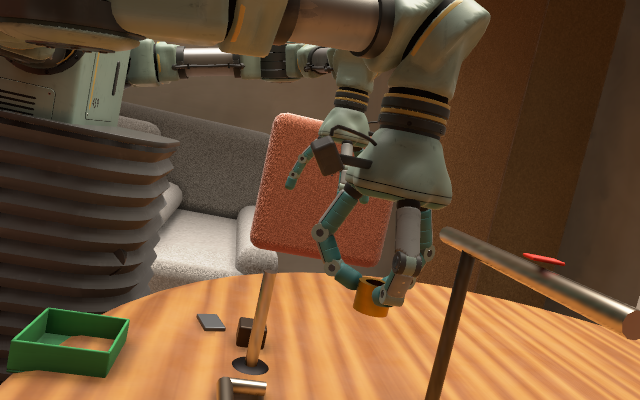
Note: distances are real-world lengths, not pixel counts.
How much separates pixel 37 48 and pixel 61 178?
0.708 ft

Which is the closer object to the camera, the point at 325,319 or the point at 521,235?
the point at 325,319

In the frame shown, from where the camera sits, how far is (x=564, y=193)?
336.9 centimetres

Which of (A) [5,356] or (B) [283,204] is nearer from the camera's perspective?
(A) [5,356]

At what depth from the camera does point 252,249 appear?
2011mm

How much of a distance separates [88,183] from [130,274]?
16.6 centimetres

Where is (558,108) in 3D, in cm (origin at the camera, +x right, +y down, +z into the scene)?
(161.8, -62.1, 327.6)

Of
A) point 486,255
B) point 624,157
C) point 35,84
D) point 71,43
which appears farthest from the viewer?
point 624,157

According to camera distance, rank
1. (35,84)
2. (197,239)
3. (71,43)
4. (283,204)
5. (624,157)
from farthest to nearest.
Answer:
1. (624,157)
2. (197,239)
3. (283,204)
4. (35,84)
5. (71,43)

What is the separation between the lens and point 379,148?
39.9 centimetres

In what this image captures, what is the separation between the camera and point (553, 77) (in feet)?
10.632

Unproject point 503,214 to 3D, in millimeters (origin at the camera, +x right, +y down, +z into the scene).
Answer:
(1259, 100, 3314)

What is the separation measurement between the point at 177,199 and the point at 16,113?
2.195 m

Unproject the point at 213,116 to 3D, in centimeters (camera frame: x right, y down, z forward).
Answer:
(-78.6, -61.6, 356.2)

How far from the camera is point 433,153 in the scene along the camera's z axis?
397 mm

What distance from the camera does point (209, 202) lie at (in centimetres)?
311.8

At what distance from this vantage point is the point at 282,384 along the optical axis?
51.0cm

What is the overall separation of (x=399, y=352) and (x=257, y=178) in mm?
2555

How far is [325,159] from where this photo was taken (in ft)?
1.194

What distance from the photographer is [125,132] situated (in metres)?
0.803

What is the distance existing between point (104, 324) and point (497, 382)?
1.626 feet

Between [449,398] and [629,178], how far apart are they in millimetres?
3667

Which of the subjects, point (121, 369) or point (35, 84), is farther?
point (35, 84)
